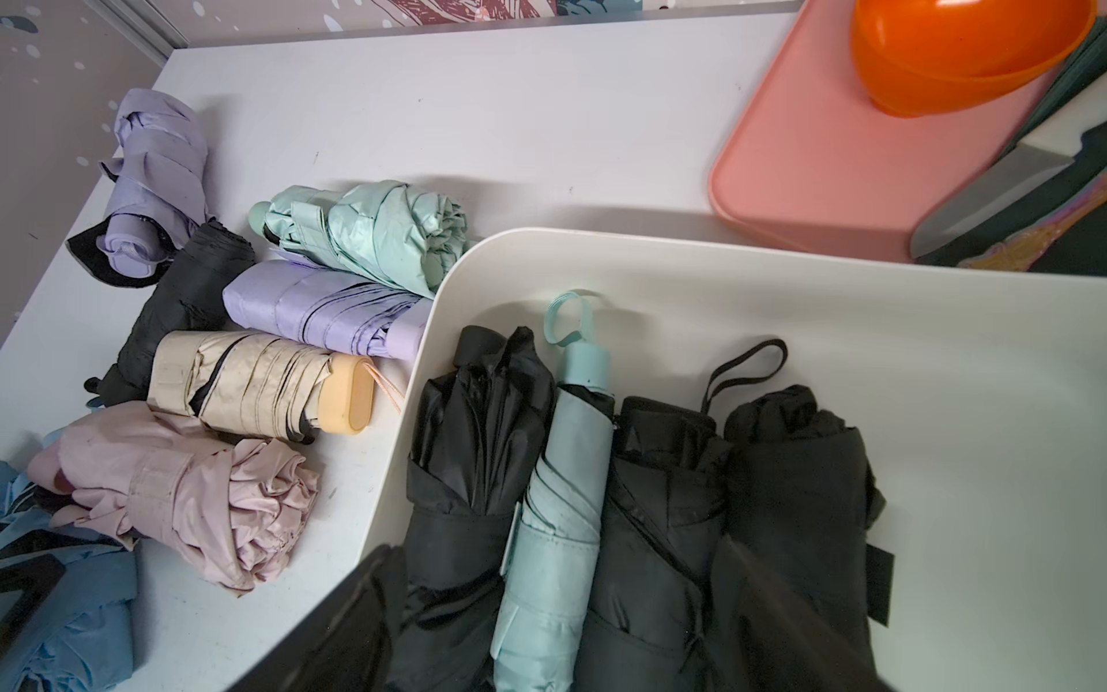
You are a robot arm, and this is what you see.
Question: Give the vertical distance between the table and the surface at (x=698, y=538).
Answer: approx. 5.6 cm

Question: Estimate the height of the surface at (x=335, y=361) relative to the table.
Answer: approx. 3.5 cm

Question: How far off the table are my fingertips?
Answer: approx. 15.2 cm

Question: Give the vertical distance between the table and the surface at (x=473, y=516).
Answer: approx. 6.9 cm

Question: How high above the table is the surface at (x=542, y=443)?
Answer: approx. 5.7 cm

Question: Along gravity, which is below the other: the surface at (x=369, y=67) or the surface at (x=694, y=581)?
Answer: the surface at (x=369, y=67)

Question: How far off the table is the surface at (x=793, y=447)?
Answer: approx. 6.2 cm

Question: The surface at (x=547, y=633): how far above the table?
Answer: approx. 7.0 cm

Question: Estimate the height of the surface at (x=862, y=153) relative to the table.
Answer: approx. 0.0 cm

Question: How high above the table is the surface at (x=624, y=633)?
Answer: approx. 5.5 cm

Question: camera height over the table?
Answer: approx. 25.7 cm

